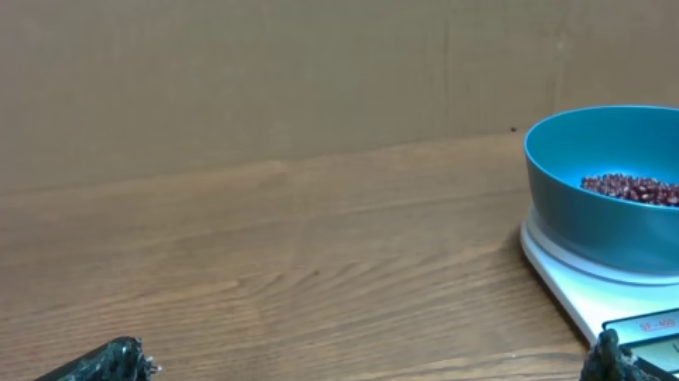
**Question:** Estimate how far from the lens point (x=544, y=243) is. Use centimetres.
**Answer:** 33.8 centimetres

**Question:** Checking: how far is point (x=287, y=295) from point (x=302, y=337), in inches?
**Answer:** 2.0 inches

